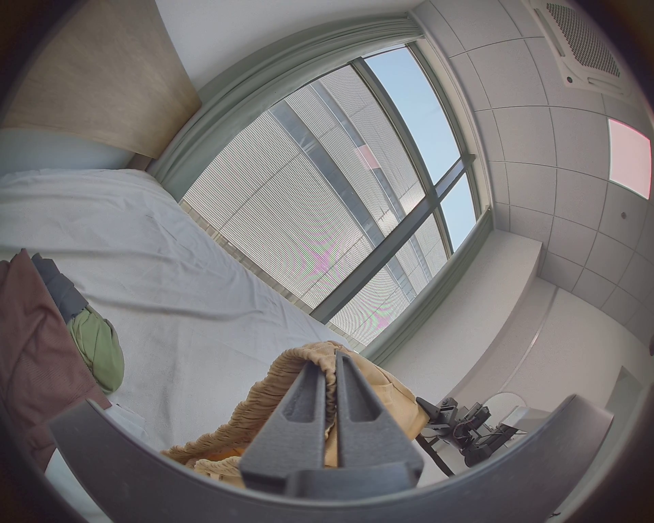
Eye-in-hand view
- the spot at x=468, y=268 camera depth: 196 cm
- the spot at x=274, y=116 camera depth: 91 cm
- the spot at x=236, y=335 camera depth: 49 cm
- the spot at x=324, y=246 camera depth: 136 cm
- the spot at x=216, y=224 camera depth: 99 cm
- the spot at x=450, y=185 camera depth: 155 cm
